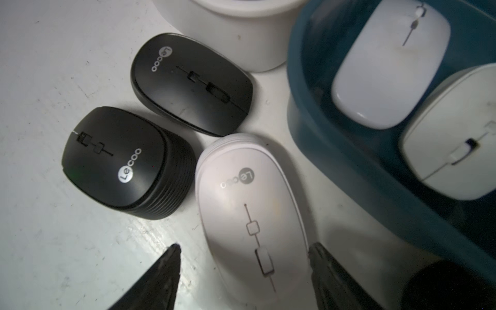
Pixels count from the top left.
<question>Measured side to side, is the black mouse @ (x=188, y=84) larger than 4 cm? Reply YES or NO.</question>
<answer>YES</answer>
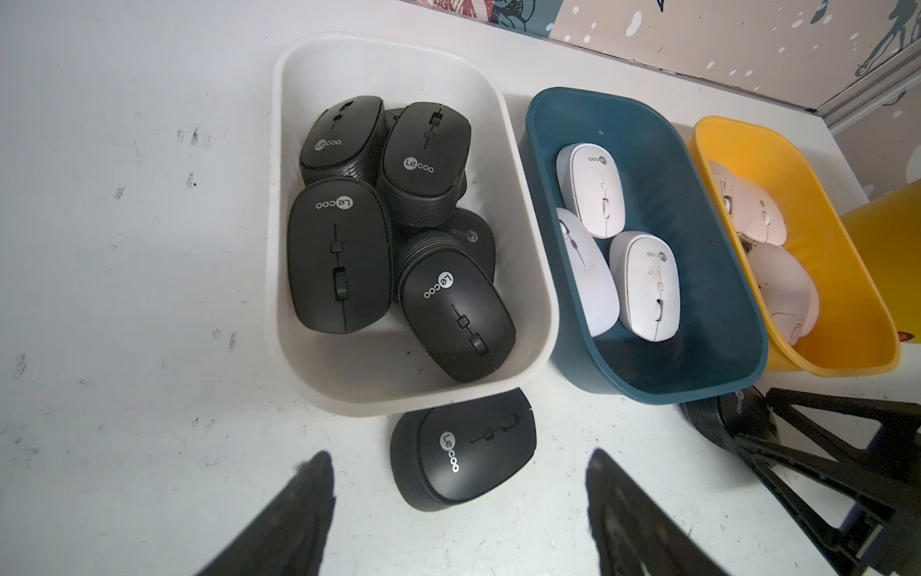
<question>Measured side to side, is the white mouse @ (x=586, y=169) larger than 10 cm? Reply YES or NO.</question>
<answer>NO</answer>
